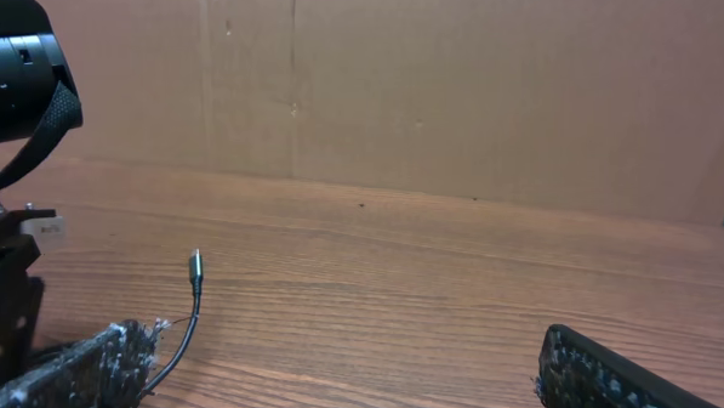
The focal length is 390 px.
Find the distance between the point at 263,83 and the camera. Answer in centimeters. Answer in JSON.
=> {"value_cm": 59.0}
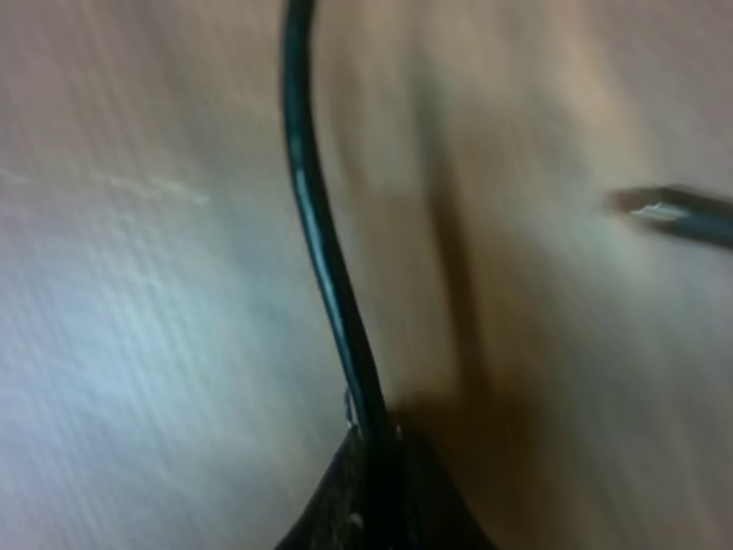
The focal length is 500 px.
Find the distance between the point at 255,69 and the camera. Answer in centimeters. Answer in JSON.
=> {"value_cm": 9.7}
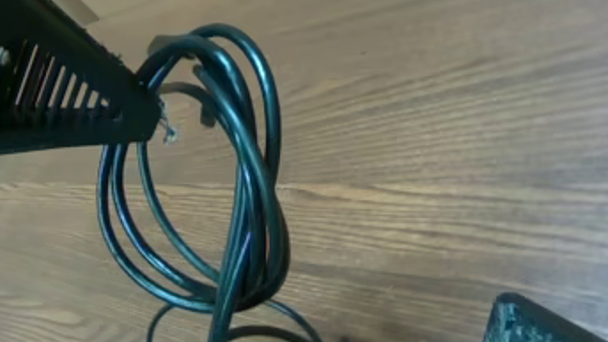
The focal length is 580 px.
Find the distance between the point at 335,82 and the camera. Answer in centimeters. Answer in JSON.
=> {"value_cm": 58.3}
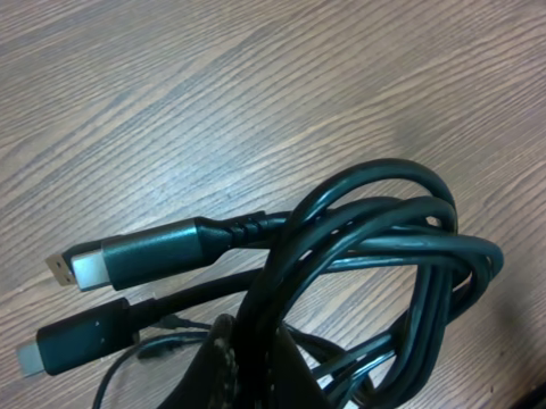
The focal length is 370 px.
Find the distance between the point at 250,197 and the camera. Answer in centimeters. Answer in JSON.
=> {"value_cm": 37.1}
